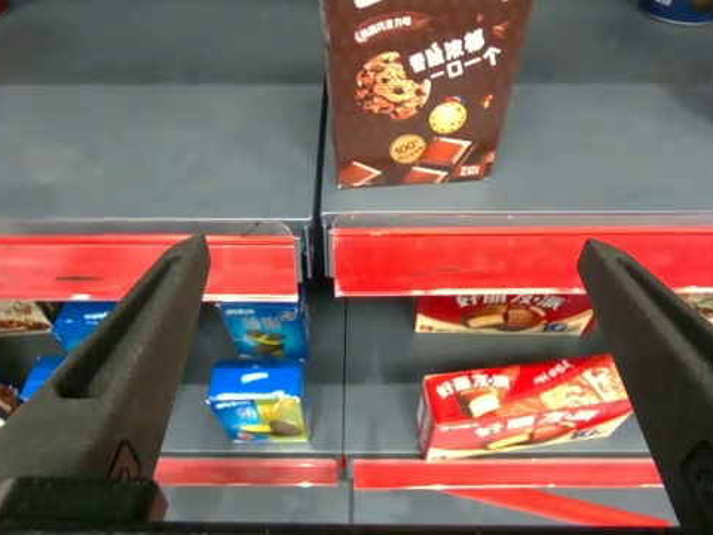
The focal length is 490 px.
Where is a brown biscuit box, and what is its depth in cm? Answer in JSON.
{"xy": [422, 54], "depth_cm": 23.1}
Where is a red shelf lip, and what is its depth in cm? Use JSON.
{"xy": [46, 266], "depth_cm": 27.8}
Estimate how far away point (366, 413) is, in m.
0.639
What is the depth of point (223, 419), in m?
0.554
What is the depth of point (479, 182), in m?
0.305
